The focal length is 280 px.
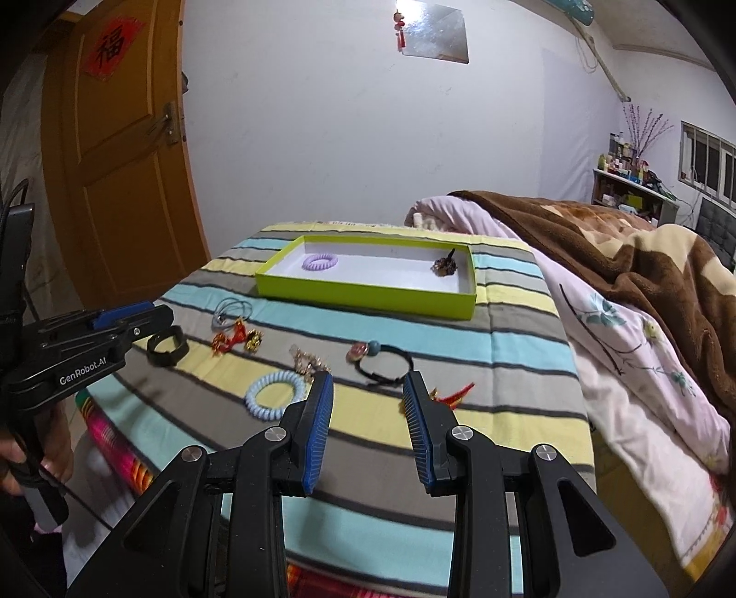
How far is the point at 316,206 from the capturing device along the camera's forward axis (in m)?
1.359

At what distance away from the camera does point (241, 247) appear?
53.1 cm

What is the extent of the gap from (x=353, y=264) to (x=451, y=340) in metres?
0.209

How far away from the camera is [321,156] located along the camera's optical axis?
1.223 meters

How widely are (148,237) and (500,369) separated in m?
1.351

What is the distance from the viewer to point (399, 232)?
0.539 m

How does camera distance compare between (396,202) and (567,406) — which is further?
(396,202)

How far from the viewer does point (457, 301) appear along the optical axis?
0.294m

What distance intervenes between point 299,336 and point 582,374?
0.433m

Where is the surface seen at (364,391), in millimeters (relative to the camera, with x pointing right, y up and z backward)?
(-1, -70, -233)

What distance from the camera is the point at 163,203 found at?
0.883m

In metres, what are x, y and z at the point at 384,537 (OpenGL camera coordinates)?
(0.011, -0.137, -0.129)

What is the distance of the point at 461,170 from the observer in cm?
139.2

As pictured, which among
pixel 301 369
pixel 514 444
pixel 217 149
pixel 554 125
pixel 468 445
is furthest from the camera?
pixel 554 125

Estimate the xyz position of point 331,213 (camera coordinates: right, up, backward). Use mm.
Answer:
(-176, 492, -1396)

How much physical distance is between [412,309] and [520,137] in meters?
1.713

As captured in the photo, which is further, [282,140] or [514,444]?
[282,140]

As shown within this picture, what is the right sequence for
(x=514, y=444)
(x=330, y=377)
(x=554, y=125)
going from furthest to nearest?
(x=554, y=125) → (x=514, y=444) → (x=330, y=377)

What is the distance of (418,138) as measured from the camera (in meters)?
1.255

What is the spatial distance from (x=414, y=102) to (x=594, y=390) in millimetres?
1435

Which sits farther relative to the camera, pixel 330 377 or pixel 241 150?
pixel 241 150

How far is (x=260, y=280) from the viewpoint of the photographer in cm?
35.1

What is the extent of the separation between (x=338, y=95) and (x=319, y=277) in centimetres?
117.8
